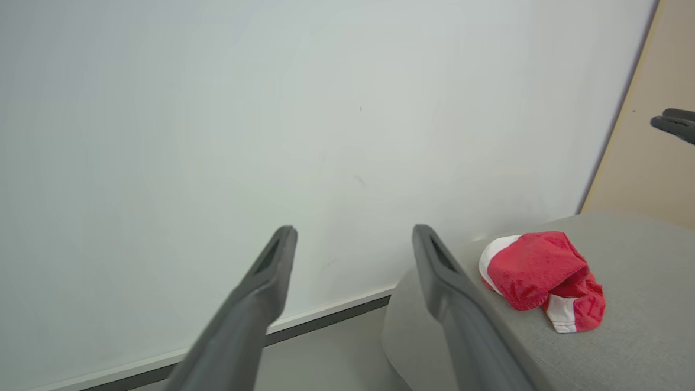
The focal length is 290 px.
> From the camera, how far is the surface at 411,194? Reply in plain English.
The estimated depth of the surface at 411,194 from the camera is 82.5 cm.
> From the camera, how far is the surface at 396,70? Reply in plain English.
The estimated depth of the surface at 396,70 from the camera is 66.6 cm.
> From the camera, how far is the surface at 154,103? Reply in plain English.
The estimated depth of the surface at 154,103 from the camera is 45.8 cm.
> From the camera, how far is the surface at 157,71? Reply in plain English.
The estimated depth of the surface at 157,71 from the camera is 44.8 cm.
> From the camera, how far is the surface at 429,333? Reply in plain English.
The estimated depth of the surface at 429,333 from the camera is 50.0 cm.
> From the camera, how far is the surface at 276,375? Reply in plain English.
The estimated depth of the surface at 276,375 from the camera is 65.2 cm.
